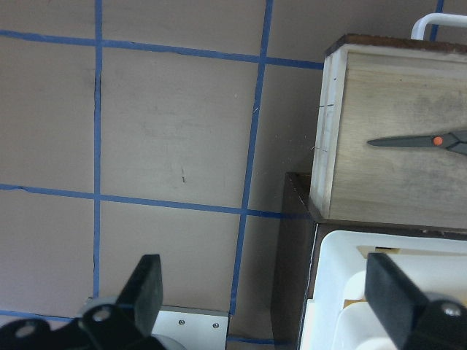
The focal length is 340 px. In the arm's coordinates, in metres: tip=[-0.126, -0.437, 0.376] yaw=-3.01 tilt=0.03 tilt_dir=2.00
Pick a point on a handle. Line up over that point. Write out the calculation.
Handle: at (449, 20)
Where the gripper would land: (249, 141)
Offset right in the image ≈ 0.205 m
Offset up in the image ≈ 0.143 m
Image right, in the arm's axes = (cos(yaw), sin(yaw)) = (cos(-3.01), sin(-3.01)) = (-0.991, -0.131)
Image up, in the arm's axes = (-sin(yaw), cos(yaw)) = (0.131, -0.991)
Move = offset right × image right + offset up × image up = 0.205 × (-0.991, -0.131) + 0.143 × (0.131, -0.991) = (-0.184, -0.169) m
New position = tip + move = (-0.126, -0.437) + (-0.184, -0.169) = (-0.310, -0.606) m
Distance to move = √((-0.184)² + (-0.169)²) = 0.250 m
Lined up before moving (within 0.02 m)? 0.250 ≥ 0.02, so no
